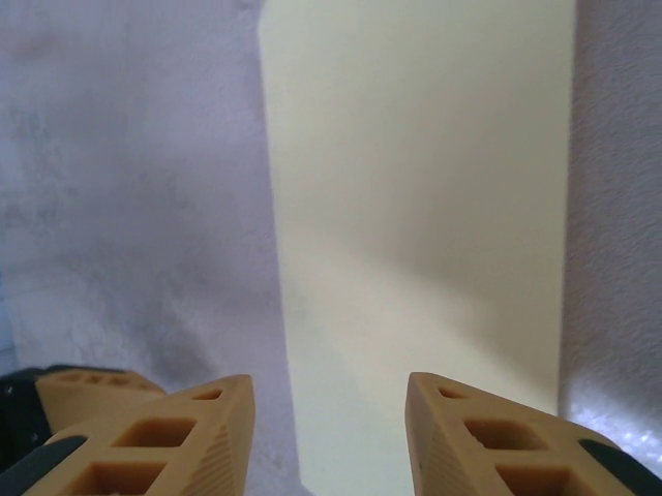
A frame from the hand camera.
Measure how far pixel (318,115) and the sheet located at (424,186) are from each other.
4.6 centimetres
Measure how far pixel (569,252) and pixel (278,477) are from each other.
16.2 centimetres
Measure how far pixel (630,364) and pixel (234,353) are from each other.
15.5 centimetres
